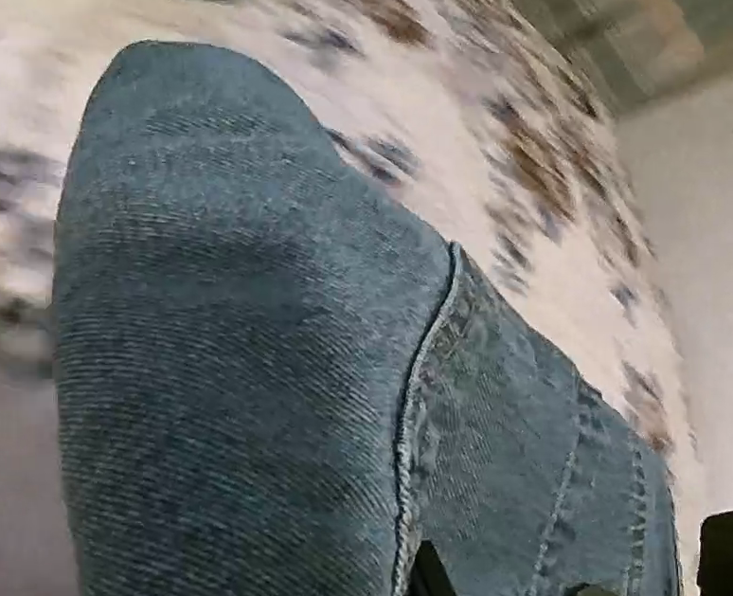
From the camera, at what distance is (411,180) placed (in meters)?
0.581

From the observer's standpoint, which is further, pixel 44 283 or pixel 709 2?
pixel 709 2

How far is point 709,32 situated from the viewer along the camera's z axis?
1.238m

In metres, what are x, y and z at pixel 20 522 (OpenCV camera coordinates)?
(-0.166, 0.103, 0.227)

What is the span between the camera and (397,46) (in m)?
0.703

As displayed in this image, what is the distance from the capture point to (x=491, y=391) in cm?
17.9

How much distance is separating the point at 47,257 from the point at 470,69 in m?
0.718

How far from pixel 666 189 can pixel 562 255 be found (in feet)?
2.375

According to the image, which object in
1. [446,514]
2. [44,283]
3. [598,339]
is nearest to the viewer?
[446,514]

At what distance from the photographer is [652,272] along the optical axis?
43.43 inches

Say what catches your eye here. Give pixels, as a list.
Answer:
- blue denim pants [238,421]

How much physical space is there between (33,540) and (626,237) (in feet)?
3.570

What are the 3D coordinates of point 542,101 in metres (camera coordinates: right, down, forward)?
(0.335, -0.379, 1.027)

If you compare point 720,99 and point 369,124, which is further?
point 720,99

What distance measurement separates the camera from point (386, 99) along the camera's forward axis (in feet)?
2.042

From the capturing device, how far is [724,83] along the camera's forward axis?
4.228ft

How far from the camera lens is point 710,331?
105.8 cm

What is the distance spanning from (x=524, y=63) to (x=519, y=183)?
0.433 metres
